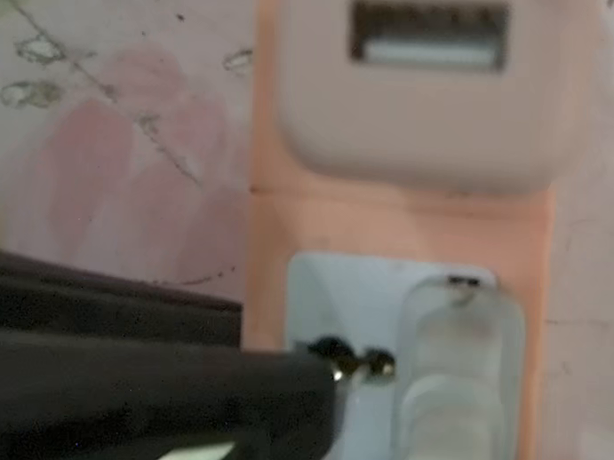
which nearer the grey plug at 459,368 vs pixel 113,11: The grey plug at 459,368
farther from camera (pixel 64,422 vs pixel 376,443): Pixel 376,443
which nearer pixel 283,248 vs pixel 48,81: Pixel 283,248
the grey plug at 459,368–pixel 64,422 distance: 4.6 cm
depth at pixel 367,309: 9.6 cm
